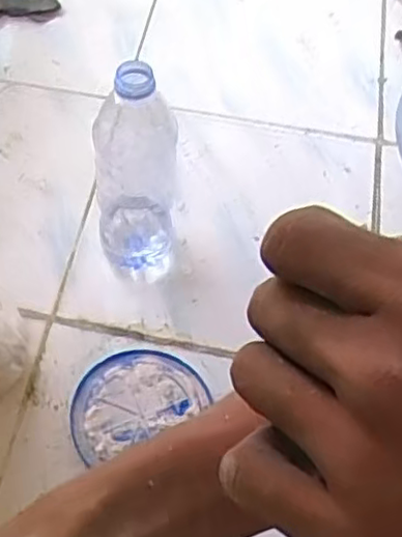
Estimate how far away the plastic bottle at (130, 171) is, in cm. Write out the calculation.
Edge pixels: (134, 59), (134, 279)
Actual size ≈ 19.8 cm
Size in pixels = 279 - 59 = 220 px
Focal length ≈ 690 px
Depth = focal length × actual size / size in pixels = 690 × 19.8 / 220 = 62.1 cm
